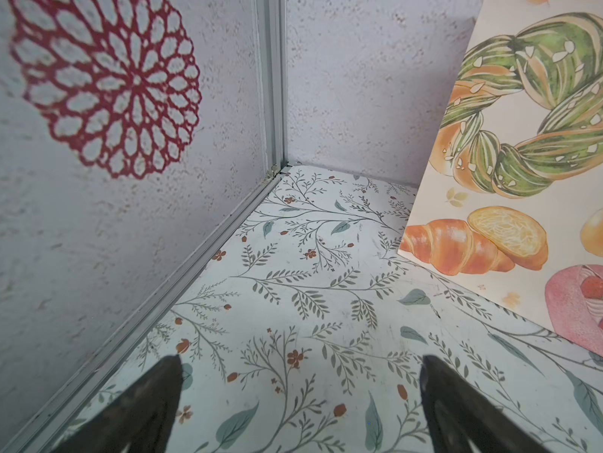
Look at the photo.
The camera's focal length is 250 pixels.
In this image, which is closer: the spot at (249, 399) or the spot at (232, 305)?
a. the spot at (232, 305)
b. the spot at (249, 399)
Answer: b.
what is distance of the spot at (397, 396) to the camera
a. 42 cm
b. 19 cm
c. 9 cm
Answer: b.
When you look at this picture and think about how far things are from the camera, which would you say is nearer, the spot at (250, 131) or the spot at (367, 328)?
a. the spot at (250, 131)
b. the spot at (367, 328)
Answer: b.
If you stretched a string from the spot at (250, 131) straight to the spot at (367, 328), how long would it be?
a. 34 cm
b. 67 cm
Answer: a.
Say how far the spot at (249, 399) is from the spot at (397, 396).
a. 20 cm
b. 6 cm
c. 11 cm
Answer: c.
